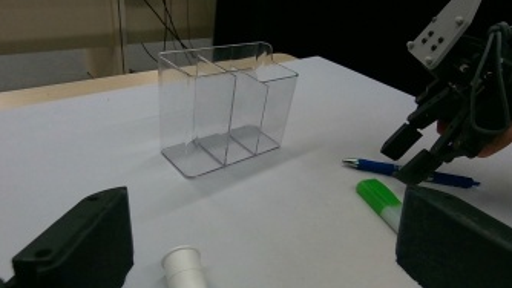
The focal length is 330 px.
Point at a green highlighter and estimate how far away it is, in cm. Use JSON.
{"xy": [373, 190], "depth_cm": 31.8}
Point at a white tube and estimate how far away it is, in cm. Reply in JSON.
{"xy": [181, 259], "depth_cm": 21.6}
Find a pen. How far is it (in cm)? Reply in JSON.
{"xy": [384, 167], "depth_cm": 36.0}
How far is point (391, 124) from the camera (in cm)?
47.2
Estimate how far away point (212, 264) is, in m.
0.245
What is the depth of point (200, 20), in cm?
168.4
